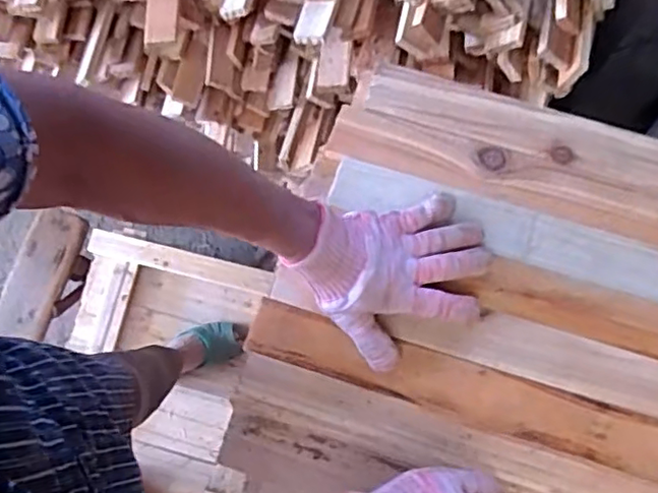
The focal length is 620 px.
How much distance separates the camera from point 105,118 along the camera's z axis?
0.364m

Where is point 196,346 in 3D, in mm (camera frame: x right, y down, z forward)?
(-288, 221, 1301)

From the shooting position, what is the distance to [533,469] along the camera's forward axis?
0.527 meters

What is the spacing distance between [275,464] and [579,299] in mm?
314

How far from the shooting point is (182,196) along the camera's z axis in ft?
1.363

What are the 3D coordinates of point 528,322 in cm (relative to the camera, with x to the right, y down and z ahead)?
(17.8, 7.3, 56.7)

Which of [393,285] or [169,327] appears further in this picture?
[169,327]

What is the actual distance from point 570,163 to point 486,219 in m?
0.104

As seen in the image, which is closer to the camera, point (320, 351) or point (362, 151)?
point (320, 351)

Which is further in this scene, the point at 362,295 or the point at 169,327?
the point at 169,327

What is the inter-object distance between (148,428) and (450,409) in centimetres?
91.7

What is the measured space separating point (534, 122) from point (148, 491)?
1045 millimetres

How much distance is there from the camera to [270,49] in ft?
3.891

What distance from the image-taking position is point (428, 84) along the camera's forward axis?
2.088ft

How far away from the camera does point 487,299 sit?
1.864 feet

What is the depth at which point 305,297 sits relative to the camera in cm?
56.7

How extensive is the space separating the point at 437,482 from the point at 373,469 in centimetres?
7.2

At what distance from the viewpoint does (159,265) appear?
134.5 centimetres

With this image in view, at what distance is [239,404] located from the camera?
53.4 cm

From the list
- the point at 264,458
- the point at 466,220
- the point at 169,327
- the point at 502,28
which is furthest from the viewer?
the point at 169,327

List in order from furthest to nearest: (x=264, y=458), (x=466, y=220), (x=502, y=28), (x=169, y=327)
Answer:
1. (x=169, y=327)
2. (x=502, y=28)
3. (x=466, y=220)
4. (x=264, y=458)

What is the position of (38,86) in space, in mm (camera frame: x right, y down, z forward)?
(-160, -85, 343)

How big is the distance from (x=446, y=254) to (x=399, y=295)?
0.063m
